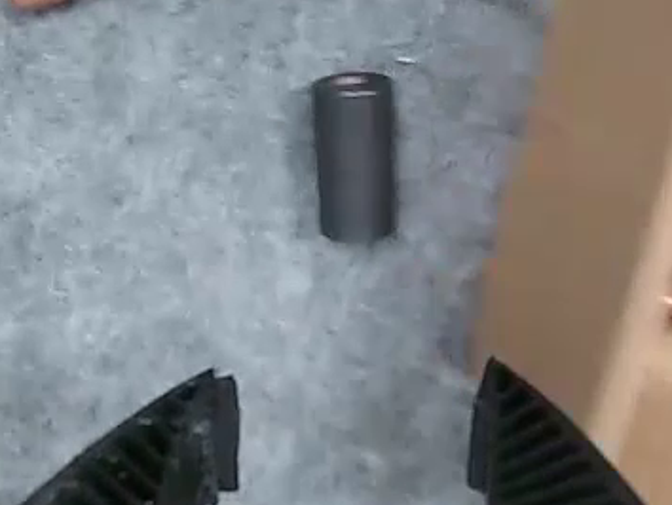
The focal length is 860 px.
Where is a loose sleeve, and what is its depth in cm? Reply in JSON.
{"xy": [355, 156], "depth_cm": 18.6}
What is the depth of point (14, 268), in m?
0.204
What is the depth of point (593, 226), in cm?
15.8
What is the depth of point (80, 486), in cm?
10.6
